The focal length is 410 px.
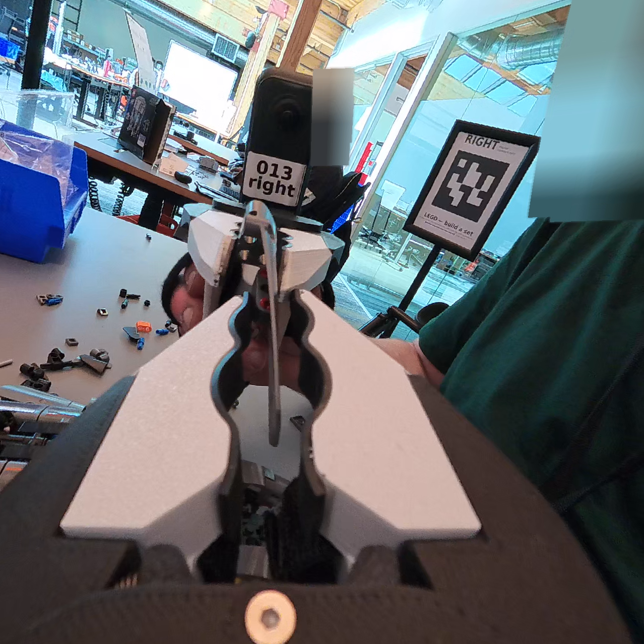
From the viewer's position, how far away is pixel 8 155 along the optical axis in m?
0.377

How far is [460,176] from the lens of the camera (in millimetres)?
1166

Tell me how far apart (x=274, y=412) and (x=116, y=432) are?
7.8 cm

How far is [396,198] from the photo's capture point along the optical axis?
4303mm

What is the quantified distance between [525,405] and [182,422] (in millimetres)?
319

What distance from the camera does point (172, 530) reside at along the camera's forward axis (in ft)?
0.201

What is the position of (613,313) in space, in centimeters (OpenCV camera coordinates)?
(20.0, -0.5, 31.2)

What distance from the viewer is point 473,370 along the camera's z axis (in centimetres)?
39.4

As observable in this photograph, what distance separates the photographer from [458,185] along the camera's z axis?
3.844 feet

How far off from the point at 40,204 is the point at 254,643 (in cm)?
47.4

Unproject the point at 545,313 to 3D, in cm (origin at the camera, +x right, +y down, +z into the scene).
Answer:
(17.6, -0.6, 35.2)

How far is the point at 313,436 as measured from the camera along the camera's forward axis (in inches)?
3.07

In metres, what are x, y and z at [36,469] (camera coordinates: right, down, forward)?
(-0.051, 0.026, 0.065)

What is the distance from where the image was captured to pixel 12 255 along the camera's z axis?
0.410 meters

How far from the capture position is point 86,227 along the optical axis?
58.6 cm

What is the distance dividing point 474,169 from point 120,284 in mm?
989
